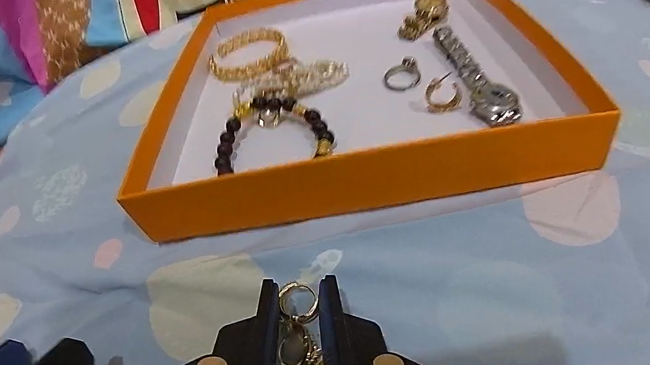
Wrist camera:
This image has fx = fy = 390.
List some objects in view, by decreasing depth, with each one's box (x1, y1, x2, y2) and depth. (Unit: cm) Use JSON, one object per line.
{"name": "gold bracelet", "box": [209, 27, 290, 82], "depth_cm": 24.9}
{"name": "silver ring", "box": [384, 57, 421, 91], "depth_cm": 20.2}
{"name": "dark beaded bracelet", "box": [214, 96, 335, 175], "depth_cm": 17.6}

